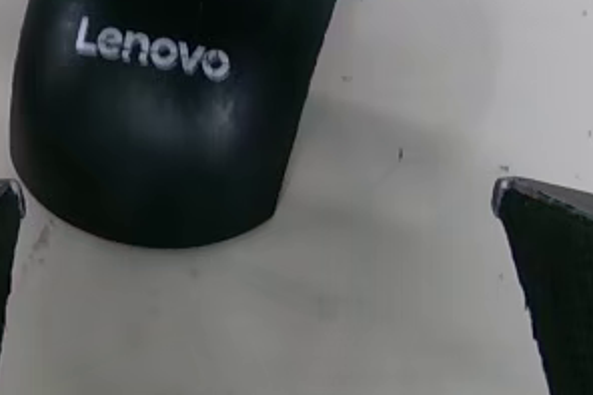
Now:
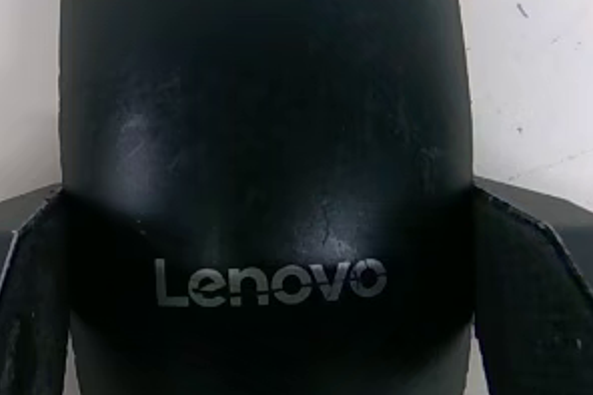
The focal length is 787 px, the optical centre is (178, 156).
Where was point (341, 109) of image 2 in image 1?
out of view
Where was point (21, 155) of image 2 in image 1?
hidden
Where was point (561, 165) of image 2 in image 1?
[438, 121]
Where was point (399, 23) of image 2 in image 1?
out of view
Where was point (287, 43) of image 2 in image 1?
out of view
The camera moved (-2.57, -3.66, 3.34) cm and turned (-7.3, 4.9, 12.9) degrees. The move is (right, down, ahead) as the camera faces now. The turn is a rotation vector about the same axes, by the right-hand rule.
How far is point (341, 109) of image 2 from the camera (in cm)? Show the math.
Same point in image 1: out of view, so can't triangulate
Estimated depth: about 8.8 cm
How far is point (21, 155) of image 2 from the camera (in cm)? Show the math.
Same point in image 1: hidden, so can't triangulate
Estimated depth: about 12.2 cm
